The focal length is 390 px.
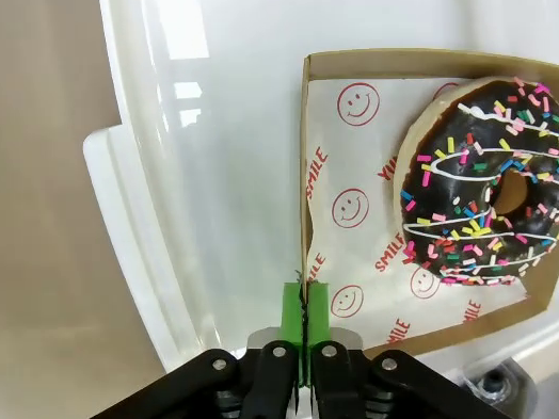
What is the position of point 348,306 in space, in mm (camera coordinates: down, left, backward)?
(48, -34, -185)

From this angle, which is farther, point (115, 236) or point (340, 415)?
point (115, 236)

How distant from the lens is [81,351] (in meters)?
0.180

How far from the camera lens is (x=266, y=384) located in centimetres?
9.0

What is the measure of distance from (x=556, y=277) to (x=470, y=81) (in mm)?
126

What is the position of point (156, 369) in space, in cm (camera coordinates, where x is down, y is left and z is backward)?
(8.7, 6.8, -19.1)

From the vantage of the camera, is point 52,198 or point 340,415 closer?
point 340,415

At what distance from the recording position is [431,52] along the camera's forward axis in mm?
127

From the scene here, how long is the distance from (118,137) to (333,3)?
0.095m

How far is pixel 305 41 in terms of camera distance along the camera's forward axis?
13.9cm

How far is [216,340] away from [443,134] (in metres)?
0.134

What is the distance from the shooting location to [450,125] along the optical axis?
12.8 cm

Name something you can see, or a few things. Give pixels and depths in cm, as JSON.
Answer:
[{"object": "cardboard tray", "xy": [435, 57], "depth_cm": 13.0}]

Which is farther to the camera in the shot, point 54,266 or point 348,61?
point 54,266

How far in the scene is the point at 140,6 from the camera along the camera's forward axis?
12.1 centimetres

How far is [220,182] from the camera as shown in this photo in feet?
0.499

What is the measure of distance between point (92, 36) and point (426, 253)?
0.527 ft

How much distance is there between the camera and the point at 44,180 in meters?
0.147
